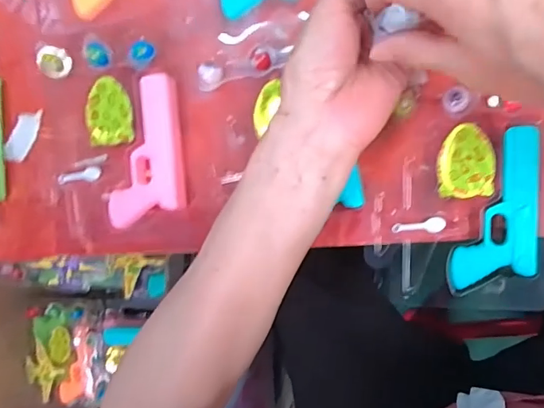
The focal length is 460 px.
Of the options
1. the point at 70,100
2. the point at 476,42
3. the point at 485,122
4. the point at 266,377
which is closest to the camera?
the point at 476,42

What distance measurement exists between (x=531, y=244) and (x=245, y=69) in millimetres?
255

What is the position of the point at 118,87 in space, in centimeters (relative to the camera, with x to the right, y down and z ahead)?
(-11.9, -9.3, 41.7)

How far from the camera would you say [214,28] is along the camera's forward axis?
39.4cm

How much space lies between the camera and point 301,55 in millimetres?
262

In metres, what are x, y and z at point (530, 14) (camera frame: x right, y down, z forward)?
(0.111, -0.082, 0.185)

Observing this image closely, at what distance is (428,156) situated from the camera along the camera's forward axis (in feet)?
1.12

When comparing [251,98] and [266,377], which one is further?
[266,377]

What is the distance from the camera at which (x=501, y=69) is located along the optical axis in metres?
0.20

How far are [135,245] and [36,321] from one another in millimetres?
474

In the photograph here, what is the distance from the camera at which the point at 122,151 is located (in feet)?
1.36

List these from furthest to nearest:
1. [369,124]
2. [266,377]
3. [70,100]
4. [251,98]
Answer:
[266,377]
[70,100]
[251,98]
[369,124]

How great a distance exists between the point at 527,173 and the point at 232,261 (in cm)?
21.2

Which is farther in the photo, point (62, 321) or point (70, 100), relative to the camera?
point (62, 321)

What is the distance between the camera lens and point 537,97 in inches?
7.85

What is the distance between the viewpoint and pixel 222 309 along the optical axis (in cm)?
29.1

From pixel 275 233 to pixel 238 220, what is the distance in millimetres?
24

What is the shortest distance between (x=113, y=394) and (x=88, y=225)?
6.75 inches

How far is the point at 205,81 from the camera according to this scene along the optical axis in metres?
0.39

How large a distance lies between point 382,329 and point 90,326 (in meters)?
0.44

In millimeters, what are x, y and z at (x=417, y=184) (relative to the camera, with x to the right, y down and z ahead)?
(114, -15, 342)

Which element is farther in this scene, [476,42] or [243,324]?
[243,324]

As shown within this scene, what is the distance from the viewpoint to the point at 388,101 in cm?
26.9
